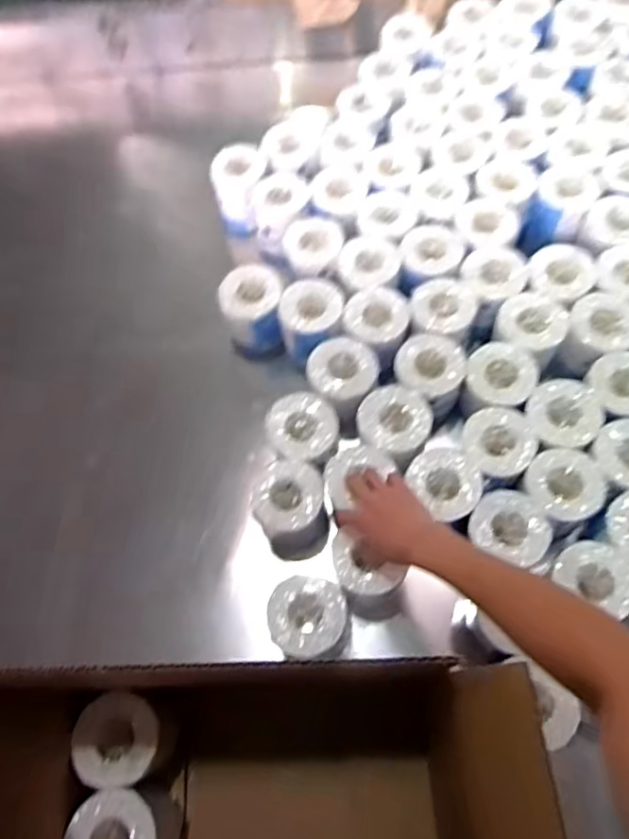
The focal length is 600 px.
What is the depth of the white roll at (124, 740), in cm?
69.7
